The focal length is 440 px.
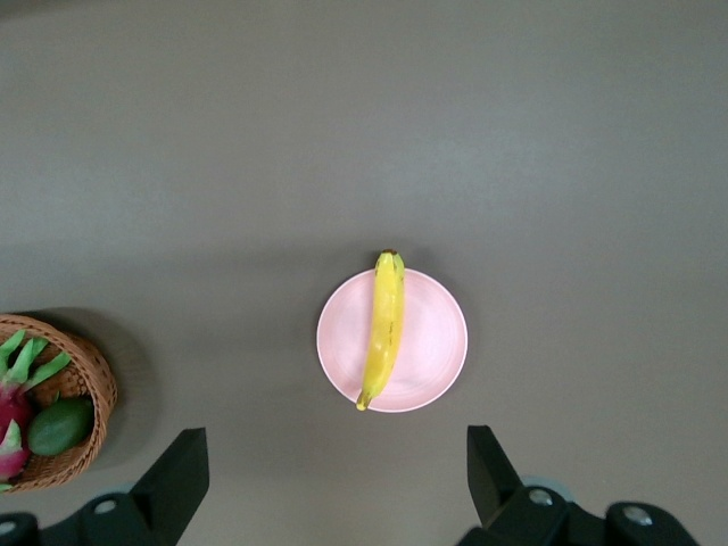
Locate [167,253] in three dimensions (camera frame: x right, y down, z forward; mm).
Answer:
(-272, -30, 600)

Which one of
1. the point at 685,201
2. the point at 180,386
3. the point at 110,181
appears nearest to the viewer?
the point at 685,201

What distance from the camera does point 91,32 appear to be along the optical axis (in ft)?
1.844

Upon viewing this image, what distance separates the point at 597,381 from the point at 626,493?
0.570 ft

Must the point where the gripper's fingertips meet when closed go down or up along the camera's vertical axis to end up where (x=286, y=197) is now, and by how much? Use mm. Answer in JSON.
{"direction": "up", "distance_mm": 162}

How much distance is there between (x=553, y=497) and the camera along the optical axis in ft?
0.336

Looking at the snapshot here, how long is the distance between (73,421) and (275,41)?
56.1 cm

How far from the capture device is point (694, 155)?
0.542m

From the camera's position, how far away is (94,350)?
610 mm

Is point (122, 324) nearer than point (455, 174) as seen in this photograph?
No

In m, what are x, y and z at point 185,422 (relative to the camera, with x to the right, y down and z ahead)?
(-0.264, 0.216, 0.638)

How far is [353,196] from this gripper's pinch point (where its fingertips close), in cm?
44.2

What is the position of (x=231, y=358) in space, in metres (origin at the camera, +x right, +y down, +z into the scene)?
(-0.191, 0.118, 0.619)

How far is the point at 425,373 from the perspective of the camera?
599 millimetres

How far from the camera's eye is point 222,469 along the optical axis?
64.7 centimetres

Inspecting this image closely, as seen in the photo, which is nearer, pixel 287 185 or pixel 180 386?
pixel 287 185

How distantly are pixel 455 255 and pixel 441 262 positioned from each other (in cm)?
2.0

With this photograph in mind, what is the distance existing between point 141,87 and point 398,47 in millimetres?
336

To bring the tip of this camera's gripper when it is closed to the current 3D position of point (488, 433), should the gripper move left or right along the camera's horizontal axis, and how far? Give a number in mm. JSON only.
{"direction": "right", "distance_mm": 50}

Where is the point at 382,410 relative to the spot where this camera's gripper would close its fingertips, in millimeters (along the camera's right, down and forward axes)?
(32, 122, 428)

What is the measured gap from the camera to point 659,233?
1.834 ft

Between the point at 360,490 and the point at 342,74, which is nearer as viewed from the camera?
the point at 342,74

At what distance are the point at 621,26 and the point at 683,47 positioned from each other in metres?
0.077

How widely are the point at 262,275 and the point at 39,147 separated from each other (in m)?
0.347

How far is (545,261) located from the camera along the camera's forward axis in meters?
0.573

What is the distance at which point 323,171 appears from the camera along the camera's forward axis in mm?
572

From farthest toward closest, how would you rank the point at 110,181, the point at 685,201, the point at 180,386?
the point at 180,386 > the point at 110,181 > the point at 685,201
